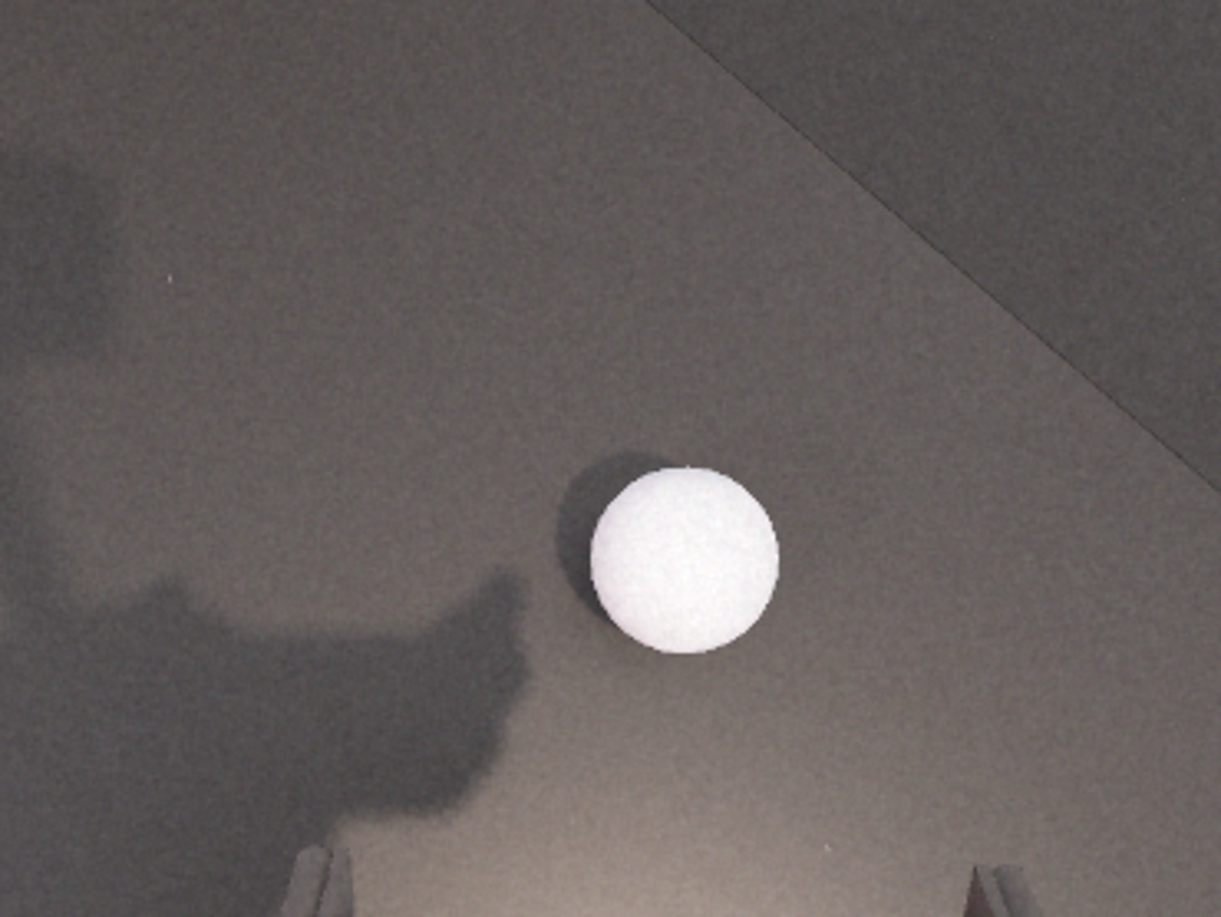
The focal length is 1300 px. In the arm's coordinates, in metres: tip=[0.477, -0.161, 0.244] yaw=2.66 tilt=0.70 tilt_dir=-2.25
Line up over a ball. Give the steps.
Ball: pixel (684, 559)
Where the gripper would land if lowered vertically: (503, 834)
Gap right in the image ≈ 0.032 m
Gap up in the image ≈ 0.060 m
Image right, in the arm's axes = (cos(yaw), sin(yaw)) = (cos(2.66), sin(2.66)) = (-0.886, 0.463)
Image up, in the arm's axes = (-sin(yaw), cos(yaw)) = (-0.463, -0.886)
Move = gap right × image right + gap up × image up = 0.032 × (-0.886, 0.463) + 0.060 × (-0.463, -0.886) = (-0.056, -0.038) m
Target = tip + move = (0.477, -0.161) + (-0.056, -0.038) = (0.421, -0.199) m
Distance to move = √((-0.056)² + (-0.038)²) = 0.068 m
Lined up before the move (within 0.02 m)? 0.068 ≥ 0.02, so no
